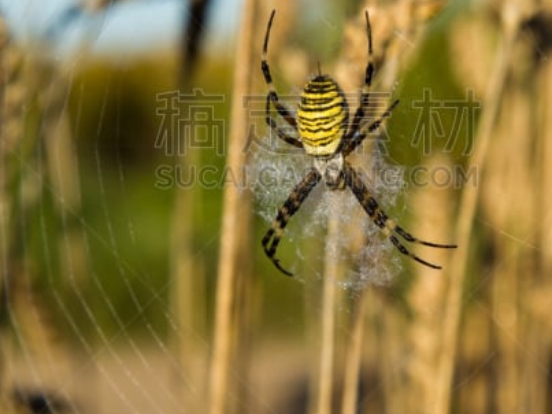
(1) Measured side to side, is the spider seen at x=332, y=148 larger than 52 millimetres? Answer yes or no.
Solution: no
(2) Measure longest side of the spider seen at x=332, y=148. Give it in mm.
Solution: Around 42 millimetres long.
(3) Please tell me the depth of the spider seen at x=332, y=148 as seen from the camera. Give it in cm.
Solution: About 22 centimetres from the camera.
